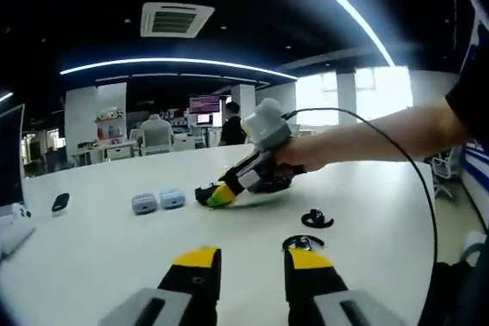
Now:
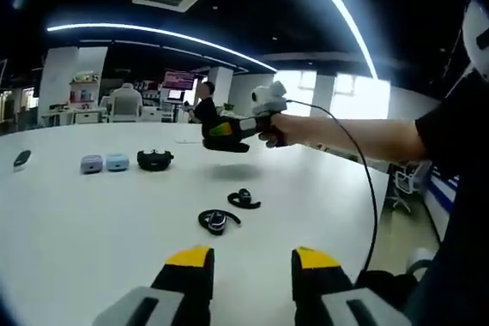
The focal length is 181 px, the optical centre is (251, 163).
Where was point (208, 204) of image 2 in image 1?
[282, 231]
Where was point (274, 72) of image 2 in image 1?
[295, 80]
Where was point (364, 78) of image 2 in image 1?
[382, 68]
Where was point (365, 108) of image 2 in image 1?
[390, 99]
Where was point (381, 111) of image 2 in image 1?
[406, 100]
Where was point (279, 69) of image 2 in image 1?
[299, 77]
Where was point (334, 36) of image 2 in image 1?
[344, 33]
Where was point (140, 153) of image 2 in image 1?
[197, 190]
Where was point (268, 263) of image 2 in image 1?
[360, 277]
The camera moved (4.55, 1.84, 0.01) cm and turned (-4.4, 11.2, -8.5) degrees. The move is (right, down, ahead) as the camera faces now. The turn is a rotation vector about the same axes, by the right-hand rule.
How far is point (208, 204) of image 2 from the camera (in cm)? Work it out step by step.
Match in image 1: (282, 231)
Lens distortion: too large to triangulate
Depth by eye ≈ 23.7 cm
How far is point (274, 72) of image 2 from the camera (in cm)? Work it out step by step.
Match in image 1: (295, 80)
Lens distortion: too large to triangulate
Depth by eye ≈ 557.1 cm
